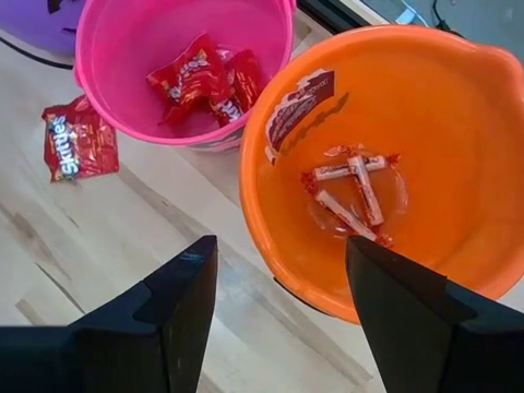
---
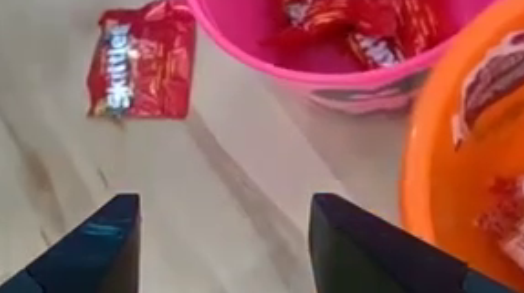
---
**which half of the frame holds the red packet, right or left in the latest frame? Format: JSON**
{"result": "left"}

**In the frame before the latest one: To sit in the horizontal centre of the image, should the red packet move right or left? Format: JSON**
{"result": "right"}

